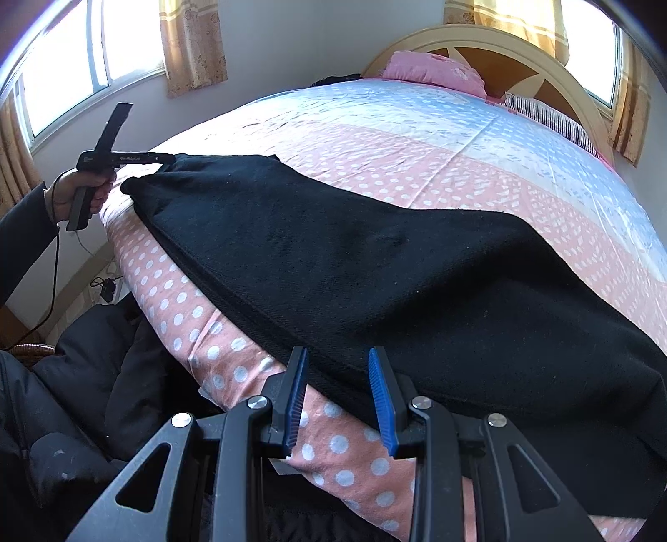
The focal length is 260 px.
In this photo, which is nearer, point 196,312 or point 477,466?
point 477,466

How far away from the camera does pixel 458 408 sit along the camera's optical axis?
10.7 cm

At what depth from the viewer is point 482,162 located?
0.326 meters

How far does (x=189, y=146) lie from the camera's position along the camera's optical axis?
43.3 cm

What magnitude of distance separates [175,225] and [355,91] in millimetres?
862

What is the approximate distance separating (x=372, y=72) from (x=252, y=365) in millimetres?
2081

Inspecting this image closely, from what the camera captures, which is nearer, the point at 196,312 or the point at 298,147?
the point at 196,312

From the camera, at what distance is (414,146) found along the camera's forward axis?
0.349 metres

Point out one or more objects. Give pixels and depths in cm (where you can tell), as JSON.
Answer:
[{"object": "polka-dot bed", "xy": [417, 158], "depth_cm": 31.9}, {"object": "plug", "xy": [106, 287]}]

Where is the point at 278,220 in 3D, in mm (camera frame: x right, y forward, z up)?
(-47, 206, 56)

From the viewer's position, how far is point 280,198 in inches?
8.68

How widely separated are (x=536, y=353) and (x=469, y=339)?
4.9 centimetres

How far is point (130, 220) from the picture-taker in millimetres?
262

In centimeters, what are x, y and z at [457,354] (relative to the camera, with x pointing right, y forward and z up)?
(6.6, 12.4, -3.6)

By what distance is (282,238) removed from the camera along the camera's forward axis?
0.193 meters

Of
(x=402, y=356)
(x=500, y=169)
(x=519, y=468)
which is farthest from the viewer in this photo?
(x=500, y=169)

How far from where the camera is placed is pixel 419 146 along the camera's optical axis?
1.156 ft

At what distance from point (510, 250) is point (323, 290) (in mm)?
127
